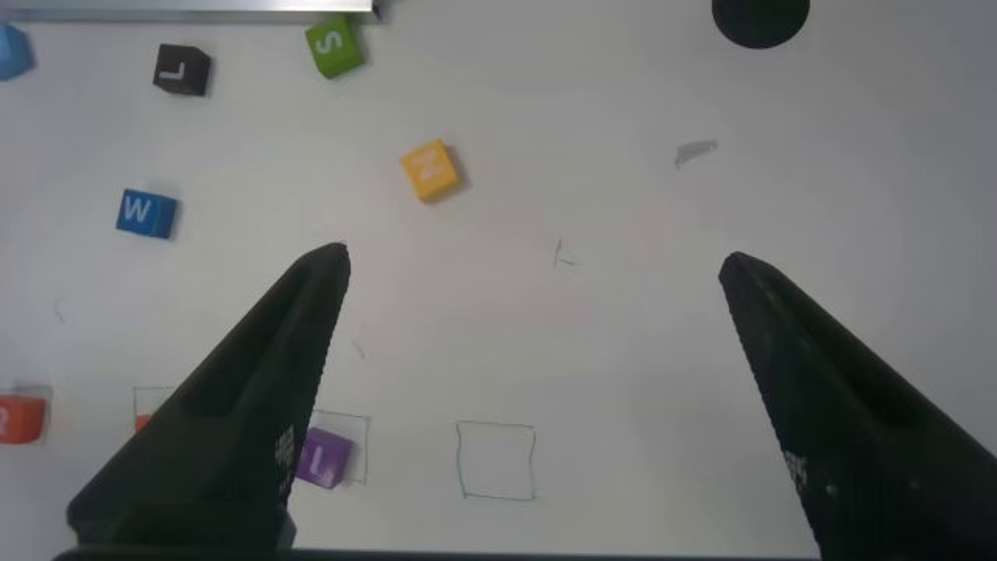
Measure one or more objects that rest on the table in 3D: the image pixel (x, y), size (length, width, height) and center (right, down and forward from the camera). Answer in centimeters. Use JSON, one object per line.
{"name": "green letter cube", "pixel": [335, 50], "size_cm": [3.2, 3.1, 1.8], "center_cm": [-10.9, -15.7, 34.3]}
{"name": "blue letter cube", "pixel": [145, 214], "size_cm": [3.3, 2.9, 1.6], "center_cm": [-24.4, -4.6, 35.0]}
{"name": "black letter cube", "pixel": [181, 69], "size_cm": [3.1, 3.1, 1.7], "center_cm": [-22.2, -14.6, 35.4]}

